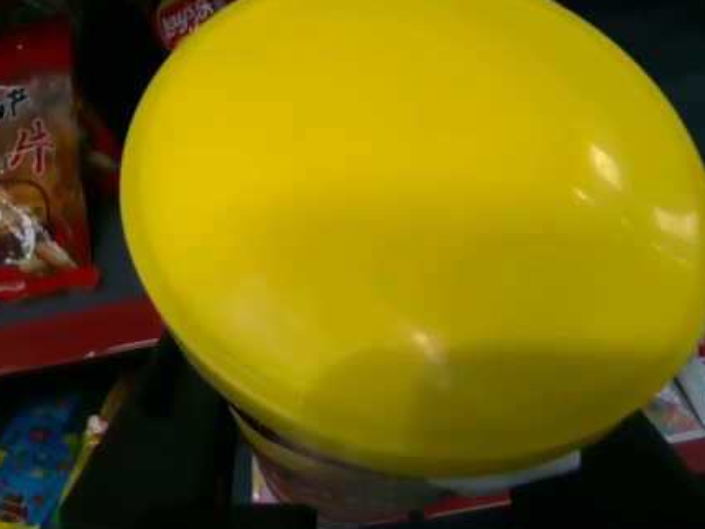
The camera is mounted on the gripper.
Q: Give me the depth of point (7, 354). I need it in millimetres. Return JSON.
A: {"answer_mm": 397}
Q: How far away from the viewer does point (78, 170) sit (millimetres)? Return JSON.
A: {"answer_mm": 451}
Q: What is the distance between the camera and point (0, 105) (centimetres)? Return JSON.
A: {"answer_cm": 43.9}
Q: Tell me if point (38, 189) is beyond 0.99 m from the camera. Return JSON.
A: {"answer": false}
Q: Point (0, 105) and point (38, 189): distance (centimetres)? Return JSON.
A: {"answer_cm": 9.7}
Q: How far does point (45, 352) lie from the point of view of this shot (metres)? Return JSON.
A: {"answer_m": 0.392}
